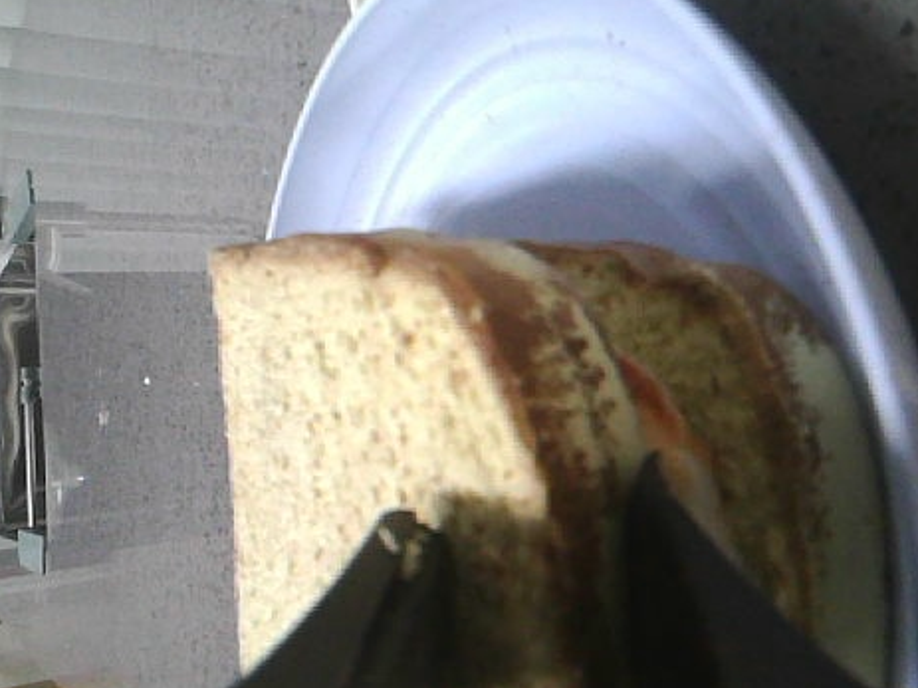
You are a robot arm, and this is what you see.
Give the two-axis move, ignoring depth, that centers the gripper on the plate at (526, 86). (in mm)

1 mm to the left, then 44 mm up.

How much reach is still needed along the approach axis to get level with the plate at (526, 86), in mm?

About 100 mm.

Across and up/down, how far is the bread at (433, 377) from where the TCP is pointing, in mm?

12 mm to the left, then 25 mm up.

